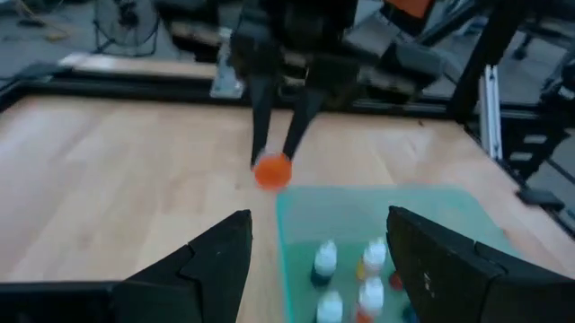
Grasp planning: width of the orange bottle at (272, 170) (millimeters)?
22
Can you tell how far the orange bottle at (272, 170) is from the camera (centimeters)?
15.8
